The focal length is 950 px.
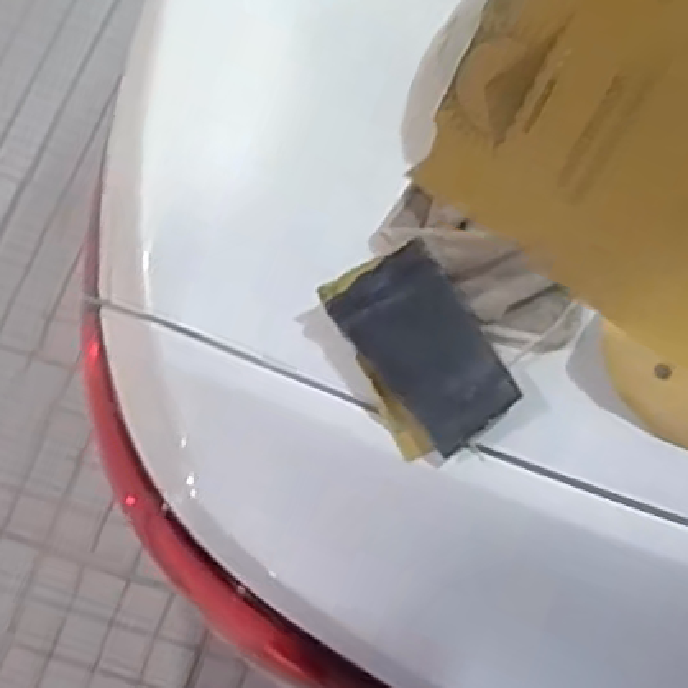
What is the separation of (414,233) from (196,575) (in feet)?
0.912

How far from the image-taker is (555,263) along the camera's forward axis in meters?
0.335

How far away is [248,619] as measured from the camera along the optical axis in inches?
25.11

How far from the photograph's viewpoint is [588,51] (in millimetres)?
306

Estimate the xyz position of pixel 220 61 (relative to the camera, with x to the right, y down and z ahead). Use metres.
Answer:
(-0.075, -0.175, 0.596)

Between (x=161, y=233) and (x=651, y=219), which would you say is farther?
(x=161, y=233)

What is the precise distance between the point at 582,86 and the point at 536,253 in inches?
2.38

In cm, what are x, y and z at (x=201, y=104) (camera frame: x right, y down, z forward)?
(-8.7, -14.9, 60.0)

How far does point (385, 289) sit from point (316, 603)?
19.4cm

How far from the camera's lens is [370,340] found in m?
0.543

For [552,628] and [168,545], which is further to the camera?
[168,545]

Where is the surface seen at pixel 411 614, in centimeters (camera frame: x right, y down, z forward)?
(4.2, 16.4, 56.9)

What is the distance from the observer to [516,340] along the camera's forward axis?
0.518 m

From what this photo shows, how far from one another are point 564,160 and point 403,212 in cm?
24.3

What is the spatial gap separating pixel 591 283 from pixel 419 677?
33.3 centimetres

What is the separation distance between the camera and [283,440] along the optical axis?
56.1 cm

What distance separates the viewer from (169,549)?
2.141ft

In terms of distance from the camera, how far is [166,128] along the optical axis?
0.607m

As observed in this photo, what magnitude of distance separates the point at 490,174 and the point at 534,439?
0.219 m

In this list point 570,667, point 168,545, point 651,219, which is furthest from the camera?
point 168,545

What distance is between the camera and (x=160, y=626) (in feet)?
2.248

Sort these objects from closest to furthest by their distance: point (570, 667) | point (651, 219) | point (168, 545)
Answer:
point (651, 219) → point (570, 667) → point (168, 545)

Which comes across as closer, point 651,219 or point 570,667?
point 651,219
